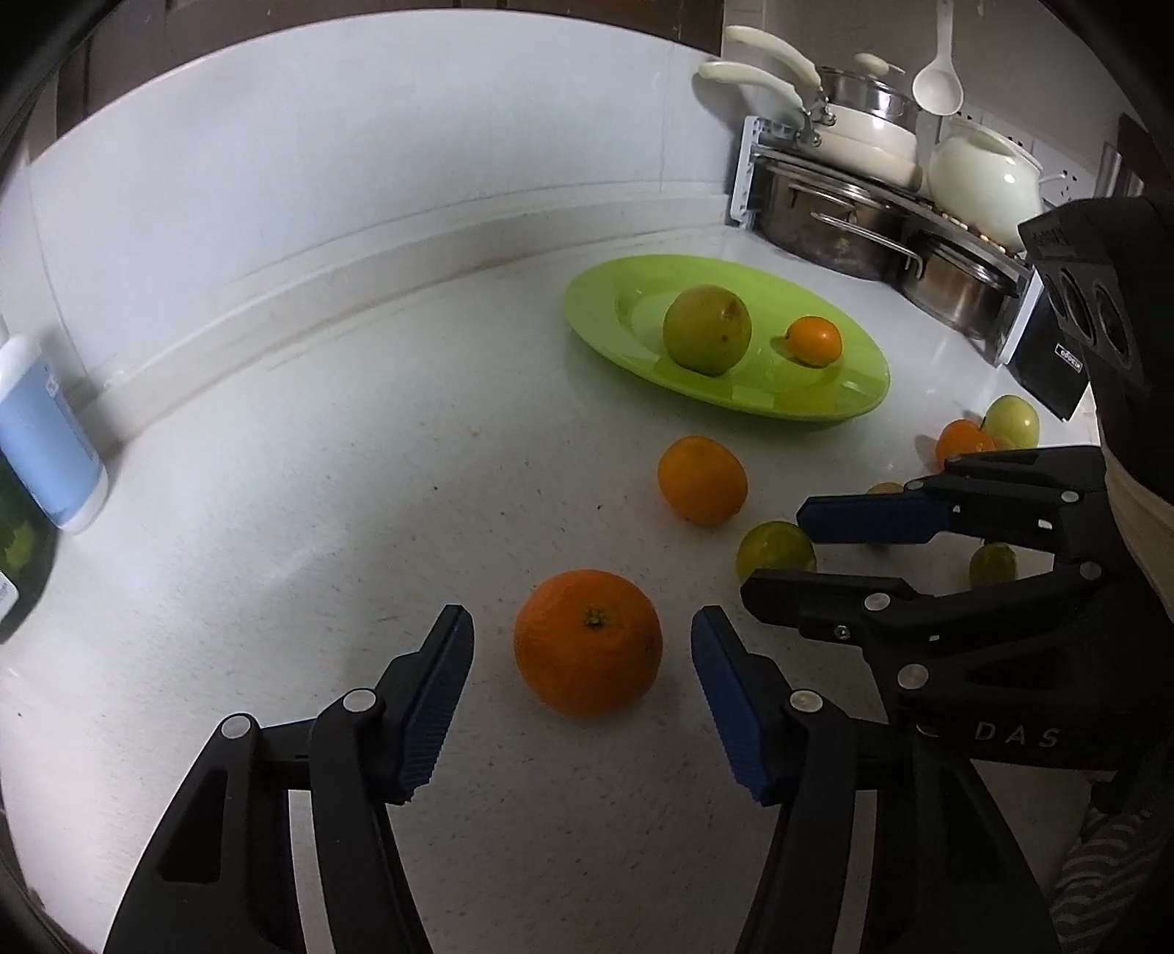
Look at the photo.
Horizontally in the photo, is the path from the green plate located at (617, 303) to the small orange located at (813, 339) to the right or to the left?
right

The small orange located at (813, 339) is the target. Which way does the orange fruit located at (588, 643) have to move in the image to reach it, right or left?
right

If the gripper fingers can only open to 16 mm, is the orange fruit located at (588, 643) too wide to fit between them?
Yes.

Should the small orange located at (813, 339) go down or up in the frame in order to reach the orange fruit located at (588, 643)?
down

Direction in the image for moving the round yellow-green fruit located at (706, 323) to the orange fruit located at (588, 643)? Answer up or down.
down

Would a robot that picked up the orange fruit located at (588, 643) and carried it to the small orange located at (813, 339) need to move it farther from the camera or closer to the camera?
farther

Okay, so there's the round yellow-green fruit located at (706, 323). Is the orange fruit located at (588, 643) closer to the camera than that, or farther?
closer

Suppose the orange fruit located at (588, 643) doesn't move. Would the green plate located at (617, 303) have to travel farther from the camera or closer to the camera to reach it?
closer

